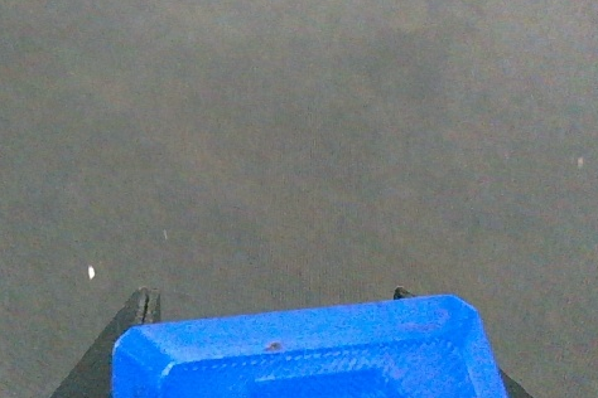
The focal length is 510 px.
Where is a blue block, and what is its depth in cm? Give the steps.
Position in the image: (390, 386)
Edge pixels: (114, 383), (501, 383)
Apparent span = 501 - 114 = 387 px
Real span: about 4.7 cm
Distance from the camera = focal length * real span / apparent span = 510 * 4.7 / 387 = 6.2 cm
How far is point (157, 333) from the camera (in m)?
0.065
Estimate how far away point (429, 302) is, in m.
0.069
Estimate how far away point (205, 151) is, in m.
0.304
